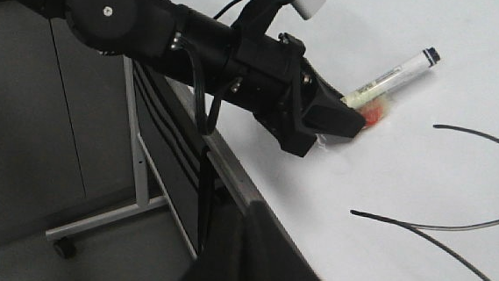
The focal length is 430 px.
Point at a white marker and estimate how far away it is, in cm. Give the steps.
Pixel: (403, 73)
Opposite edges: (348, 105), (437, 53)
Size in the image = sqrt((437 - 348)^2 + (105 - 53)^2) = 103 px
Physical size ≈ 8.5 cm
Distance = focal length * physical size / size in the image = 430 * 8.5 / 103 = 35.5 cm
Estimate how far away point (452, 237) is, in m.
0.318
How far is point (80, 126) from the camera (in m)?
1.090
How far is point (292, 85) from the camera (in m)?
0.328
